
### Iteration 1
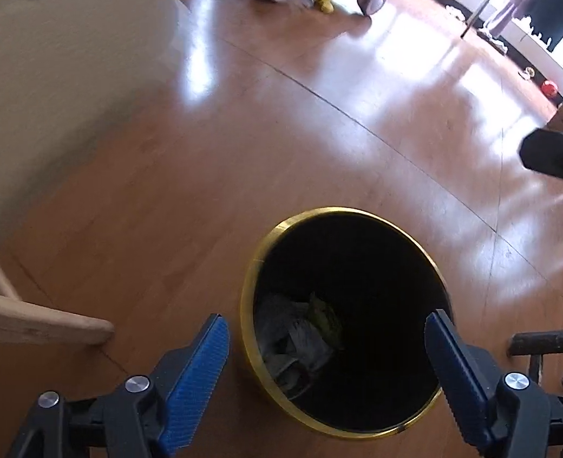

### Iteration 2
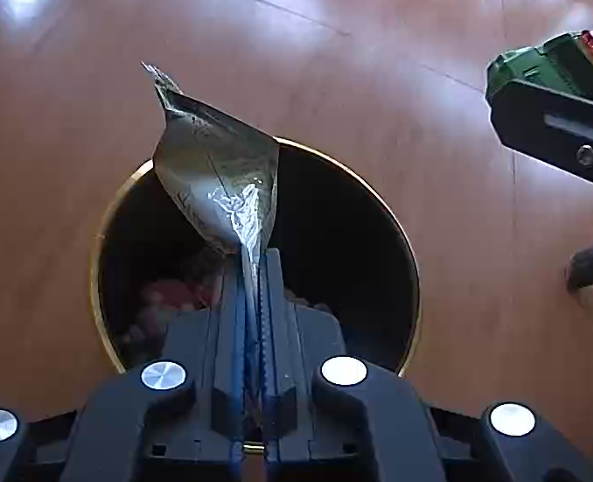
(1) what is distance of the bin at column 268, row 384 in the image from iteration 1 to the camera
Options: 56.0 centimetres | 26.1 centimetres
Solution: 26.1 centimetres
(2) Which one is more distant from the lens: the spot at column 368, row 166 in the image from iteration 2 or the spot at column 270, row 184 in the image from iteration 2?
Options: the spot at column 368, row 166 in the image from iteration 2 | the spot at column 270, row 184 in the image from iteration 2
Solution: the spot at column 368, row 166 in the image from iteration 2
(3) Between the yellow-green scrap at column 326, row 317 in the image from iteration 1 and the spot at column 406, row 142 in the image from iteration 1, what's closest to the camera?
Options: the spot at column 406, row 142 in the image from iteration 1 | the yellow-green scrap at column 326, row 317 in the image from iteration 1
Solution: the yellow-green scrap at column 326, row 317 in the image from iteration 1
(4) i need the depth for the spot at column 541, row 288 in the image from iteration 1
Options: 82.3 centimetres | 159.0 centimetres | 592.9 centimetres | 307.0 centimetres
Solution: 82.3 centimetres
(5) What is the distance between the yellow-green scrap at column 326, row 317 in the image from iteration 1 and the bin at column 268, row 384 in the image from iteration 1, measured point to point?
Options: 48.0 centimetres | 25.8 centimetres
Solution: 25.8 centimetres
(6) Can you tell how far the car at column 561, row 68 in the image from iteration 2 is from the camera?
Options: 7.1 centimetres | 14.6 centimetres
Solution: 14.6 centimetres
